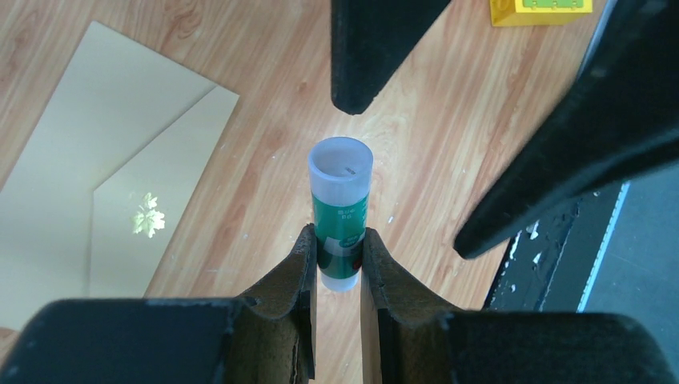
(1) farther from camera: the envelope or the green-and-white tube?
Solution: the envelope
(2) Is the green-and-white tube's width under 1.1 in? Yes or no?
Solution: yes
